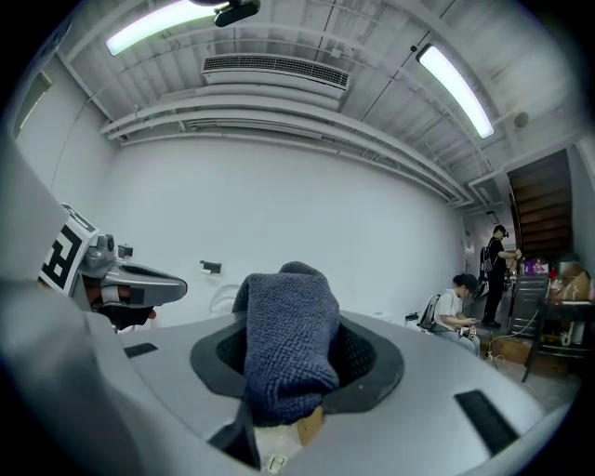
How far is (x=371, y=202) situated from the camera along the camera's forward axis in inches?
59.86

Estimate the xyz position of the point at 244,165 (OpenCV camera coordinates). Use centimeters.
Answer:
(-54.8, -75.5, 129.1)

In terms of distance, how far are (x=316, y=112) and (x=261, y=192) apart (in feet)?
2.997

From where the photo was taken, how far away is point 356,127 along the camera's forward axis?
1067 mm

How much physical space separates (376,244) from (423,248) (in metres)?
0.923

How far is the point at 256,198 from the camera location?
127.5 cm

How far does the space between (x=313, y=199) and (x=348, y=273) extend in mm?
828

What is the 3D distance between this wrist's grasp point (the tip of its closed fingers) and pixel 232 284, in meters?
1.020

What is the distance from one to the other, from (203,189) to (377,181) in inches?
79.07

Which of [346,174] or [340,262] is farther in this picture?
[346,174]

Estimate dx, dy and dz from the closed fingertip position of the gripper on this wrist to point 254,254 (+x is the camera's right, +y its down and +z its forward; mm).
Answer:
(-386, 77, 1105)

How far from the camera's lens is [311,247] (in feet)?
4.322

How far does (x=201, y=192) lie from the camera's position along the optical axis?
3.870 ft

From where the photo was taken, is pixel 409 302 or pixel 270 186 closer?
pixel 270 186

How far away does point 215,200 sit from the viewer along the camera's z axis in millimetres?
1199

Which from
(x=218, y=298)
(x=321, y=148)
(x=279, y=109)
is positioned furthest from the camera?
(x=321, y=148)

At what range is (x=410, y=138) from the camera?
4.313 ft

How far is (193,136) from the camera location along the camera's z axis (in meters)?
1.212

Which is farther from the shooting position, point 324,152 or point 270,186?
point 324,152

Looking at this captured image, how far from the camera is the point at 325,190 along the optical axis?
56.00 inches

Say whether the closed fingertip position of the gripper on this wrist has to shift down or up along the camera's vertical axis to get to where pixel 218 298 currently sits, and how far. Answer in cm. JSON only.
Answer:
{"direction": "down", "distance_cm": 37.2}

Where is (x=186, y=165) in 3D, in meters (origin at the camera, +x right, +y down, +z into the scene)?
(-1.205, -0.794, 1.172)

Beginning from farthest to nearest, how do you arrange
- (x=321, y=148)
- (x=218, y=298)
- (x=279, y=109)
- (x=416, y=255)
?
(x=416, y=255), (x=321, y=148), (x=279, y=109), (x=218, y=298)

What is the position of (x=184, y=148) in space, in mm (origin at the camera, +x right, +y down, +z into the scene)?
(-1311, -1053, 1181)

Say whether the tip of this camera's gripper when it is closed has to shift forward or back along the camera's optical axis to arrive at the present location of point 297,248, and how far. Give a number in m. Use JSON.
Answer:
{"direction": "forward", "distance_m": 1.183}

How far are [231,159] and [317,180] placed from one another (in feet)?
3.059

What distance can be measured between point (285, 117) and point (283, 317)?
1.593m
